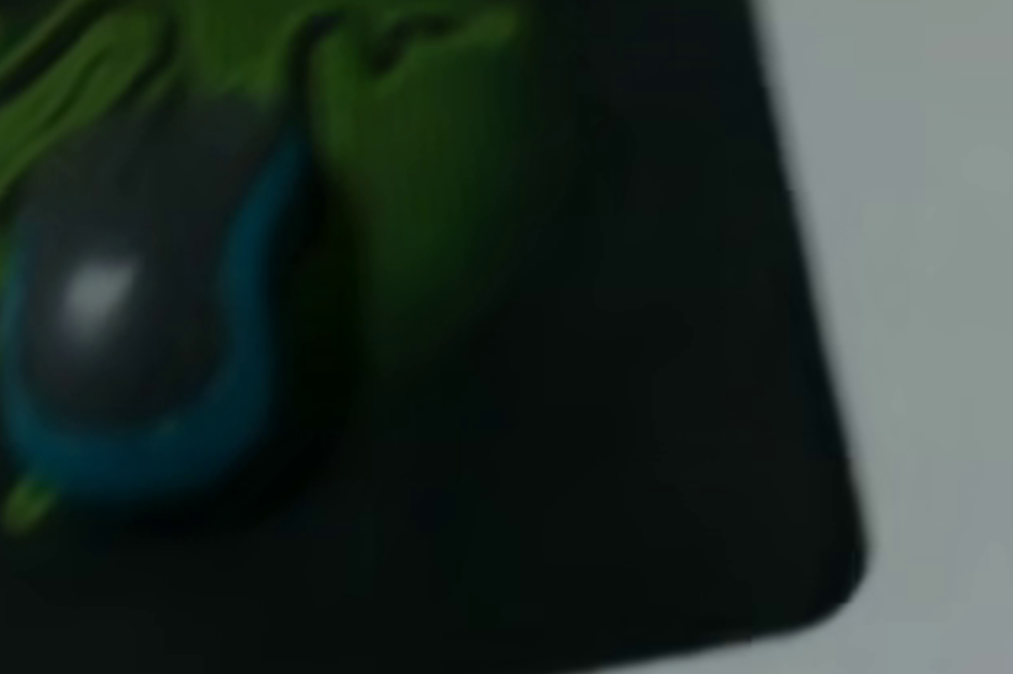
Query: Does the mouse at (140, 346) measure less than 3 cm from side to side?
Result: no
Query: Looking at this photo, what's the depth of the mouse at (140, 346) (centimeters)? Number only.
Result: 37.2
